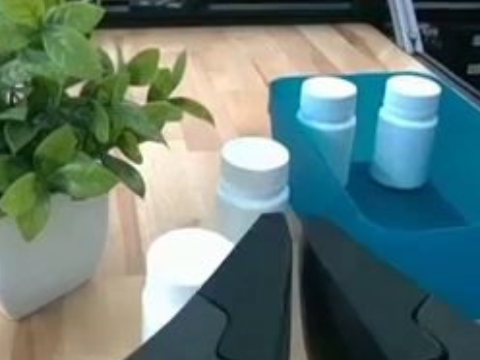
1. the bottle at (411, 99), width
About 3.7cm, judging by the image.
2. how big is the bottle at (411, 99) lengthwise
It measures roughly 8.2cm.
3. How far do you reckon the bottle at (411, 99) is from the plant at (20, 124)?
Just about 26.5cm.
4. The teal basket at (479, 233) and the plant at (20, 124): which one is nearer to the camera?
That would be the plant.
